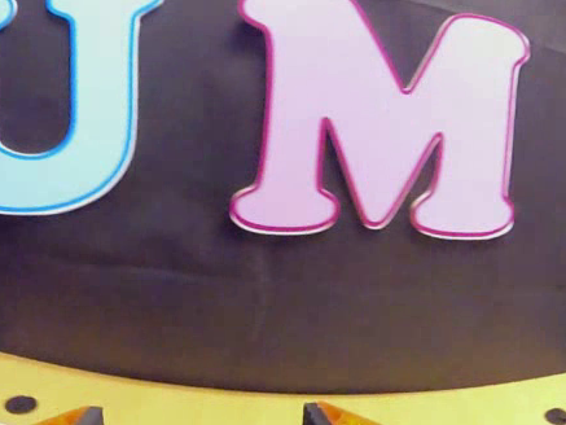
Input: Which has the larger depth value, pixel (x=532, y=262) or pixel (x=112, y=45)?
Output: Pixel (x=532, y=262)
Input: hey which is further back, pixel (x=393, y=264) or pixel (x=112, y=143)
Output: Pixel (x=393, y=264)
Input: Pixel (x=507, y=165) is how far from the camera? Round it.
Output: 46 centimeters
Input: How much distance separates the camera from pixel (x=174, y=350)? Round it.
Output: 55 centimeters
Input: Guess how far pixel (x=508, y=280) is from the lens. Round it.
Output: 52 centimeters
